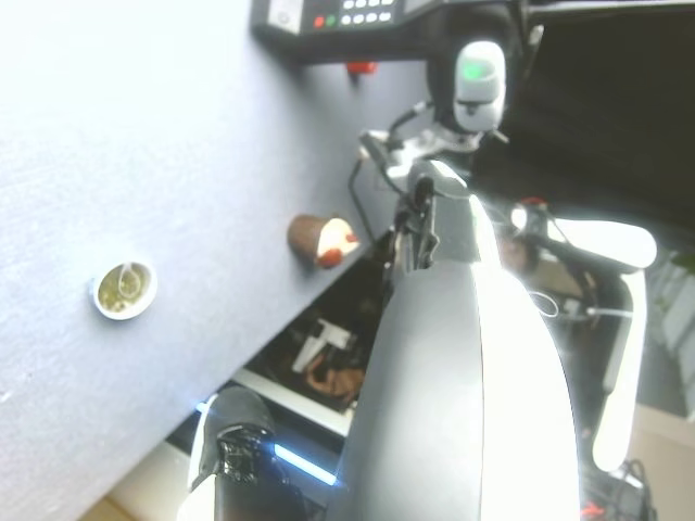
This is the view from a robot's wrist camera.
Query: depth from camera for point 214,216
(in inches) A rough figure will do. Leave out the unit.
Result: 12
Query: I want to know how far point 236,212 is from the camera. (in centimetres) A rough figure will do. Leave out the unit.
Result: 31
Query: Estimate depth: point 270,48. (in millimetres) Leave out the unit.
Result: 278
